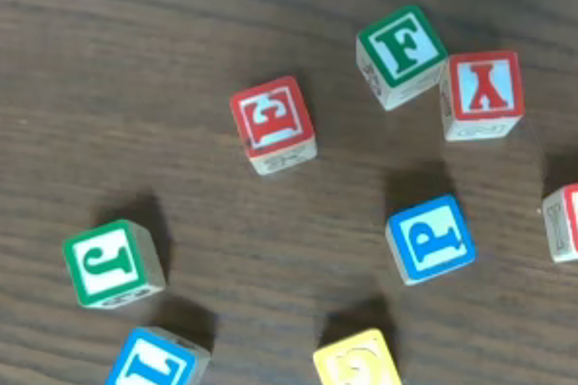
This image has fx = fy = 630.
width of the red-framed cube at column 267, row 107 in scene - 3.1 cm.
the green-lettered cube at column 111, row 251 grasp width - 3.5 cm.
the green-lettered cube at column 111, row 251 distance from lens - 26.6 cm.
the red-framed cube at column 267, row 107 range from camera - 27.2 cm.
